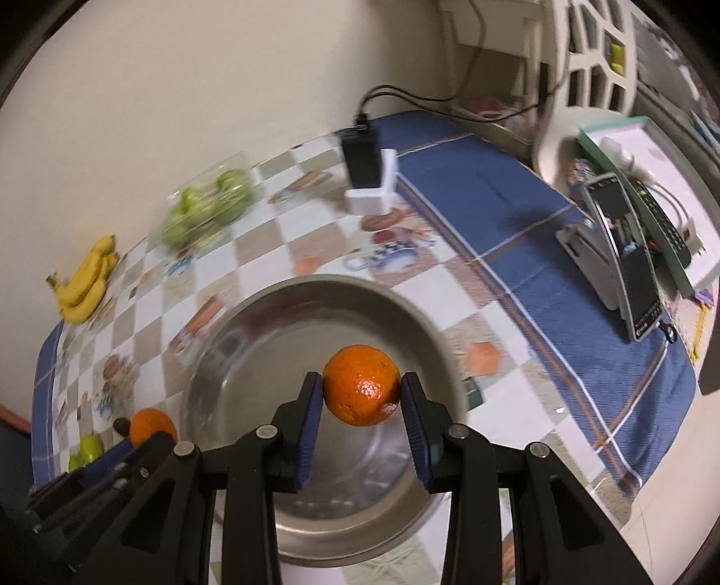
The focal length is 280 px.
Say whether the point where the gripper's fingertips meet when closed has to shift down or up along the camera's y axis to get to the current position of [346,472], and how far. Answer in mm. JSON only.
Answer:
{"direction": "down", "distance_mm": 89}

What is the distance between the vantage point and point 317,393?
0.11 metres

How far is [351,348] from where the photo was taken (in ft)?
0.43

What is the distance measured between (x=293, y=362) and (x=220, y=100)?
1.500 feet

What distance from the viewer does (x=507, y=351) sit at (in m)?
0.20

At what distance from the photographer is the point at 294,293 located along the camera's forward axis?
0.805 ft

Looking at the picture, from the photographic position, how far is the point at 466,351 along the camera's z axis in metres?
0.21

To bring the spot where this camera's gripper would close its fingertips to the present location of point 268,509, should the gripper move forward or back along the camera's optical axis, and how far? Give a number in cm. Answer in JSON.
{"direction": "back", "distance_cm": 8.2}

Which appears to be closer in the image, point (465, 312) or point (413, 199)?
point (465, 312)

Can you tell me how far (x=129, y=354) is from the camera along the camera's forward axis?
0.947 feet

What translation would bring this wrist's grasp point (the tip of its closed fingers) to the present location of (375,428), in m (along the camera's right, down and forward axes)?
(0.012, 0.055, 0.070)

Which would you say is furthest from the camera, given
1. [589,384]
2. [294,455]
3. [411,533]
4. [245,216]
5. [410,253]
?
[245,216]

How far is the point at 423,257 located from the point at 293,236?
0.16 meters

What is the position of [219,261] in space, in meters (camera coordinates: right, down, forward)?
(-0.185, -0.064, 0.330)

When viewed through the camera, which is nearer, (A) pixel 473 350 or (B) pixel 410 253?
(A) pixel 473 350

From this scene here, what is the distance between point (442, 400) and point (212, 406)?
202mm

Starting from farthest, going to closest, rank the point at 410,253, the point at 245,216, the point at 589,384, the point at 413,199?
the point at 245,216, the point at 413,199, the point at 410,253, the point at 589,384

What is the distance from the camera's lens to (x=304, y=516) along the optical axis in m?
0.17

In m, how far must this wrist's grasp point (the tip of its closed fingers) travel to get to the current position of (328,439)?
0.10

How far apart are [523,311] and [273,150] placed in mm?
490

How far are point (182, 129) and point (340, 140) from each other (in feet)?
1.11

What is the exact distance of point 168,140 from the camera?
0.34m

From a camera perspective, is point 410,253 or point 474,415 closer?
point 474,415

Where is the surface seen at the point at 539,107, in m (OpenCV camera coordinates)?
(0.277, -0.310, 0.268)

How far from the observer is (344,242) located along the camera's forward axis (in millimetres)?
301

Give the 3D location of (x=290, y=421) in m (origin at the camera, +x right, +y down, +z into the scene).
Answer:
(-0.022, 0.036, 0.082)

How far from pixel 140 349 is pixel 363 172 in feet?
1.21
